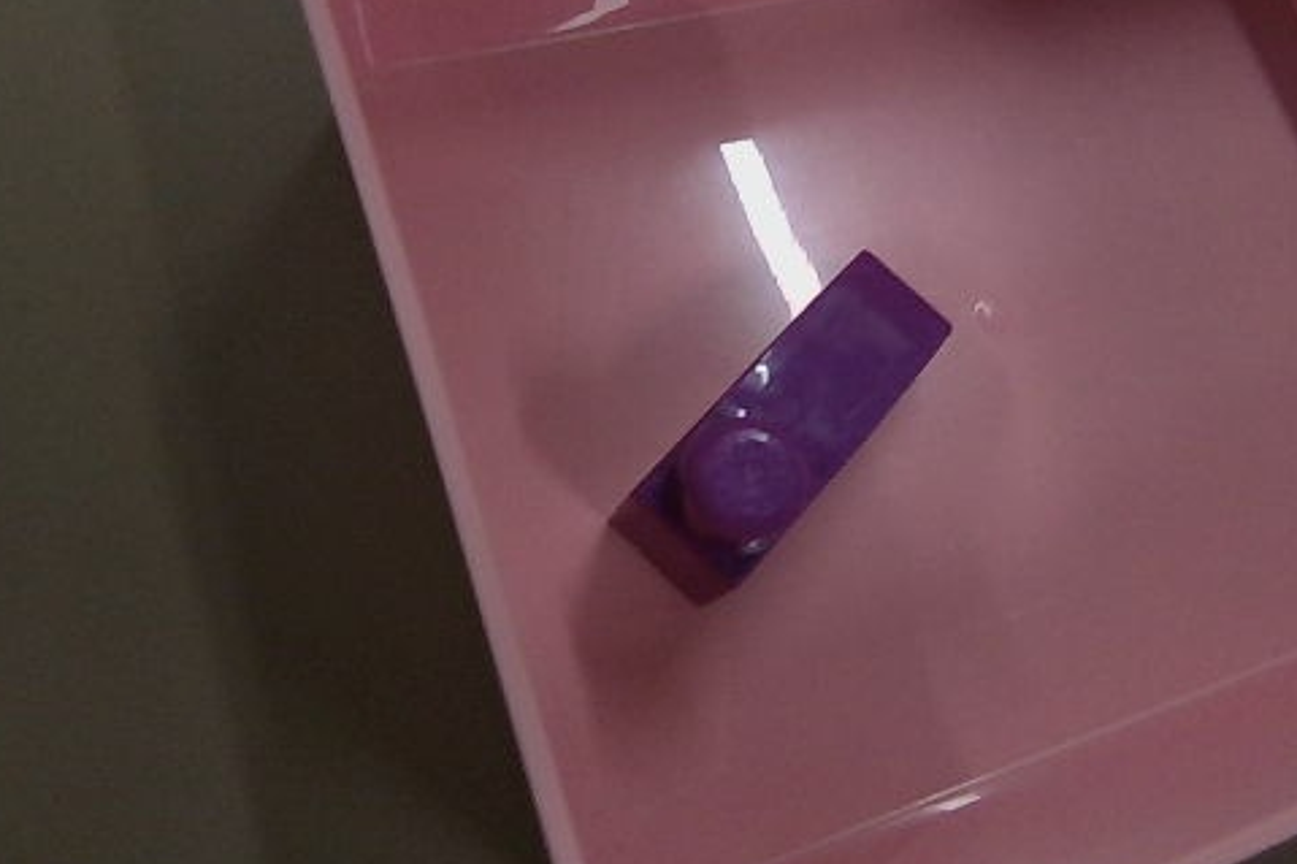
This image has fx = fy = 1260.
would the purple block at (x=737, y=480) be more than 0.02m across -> Yes.
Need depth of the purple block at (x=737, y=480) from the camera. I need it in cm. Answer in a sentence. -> The purple block at (x=737, y=480) sits 27.0cm from the camera.
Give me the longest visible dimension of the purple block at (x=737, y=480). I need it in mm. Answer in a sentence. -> The longest measurement of the purple block at (x=737, y=480) is around 93mm.
